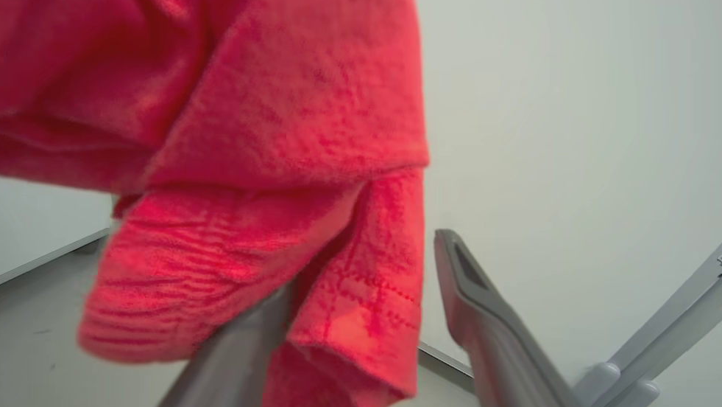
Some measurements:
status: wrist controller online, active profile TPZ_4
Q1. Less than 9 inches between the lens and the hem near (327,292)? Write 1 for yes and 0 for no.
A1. 1

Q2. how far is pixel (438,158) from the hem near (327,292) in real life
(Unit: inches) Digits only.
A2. 20.4

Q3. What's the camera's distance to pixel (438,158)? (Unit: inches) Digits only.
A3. 23.0

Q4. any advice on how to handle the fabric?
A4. pinch it firmly but gently, and don't yank on the stitching.

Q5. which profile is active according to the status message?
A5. TPZ_4

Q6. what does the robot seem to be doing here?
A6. it seems to be handling a piece of red clothing with its gripper.

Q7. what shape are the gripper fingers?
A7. long and tapered

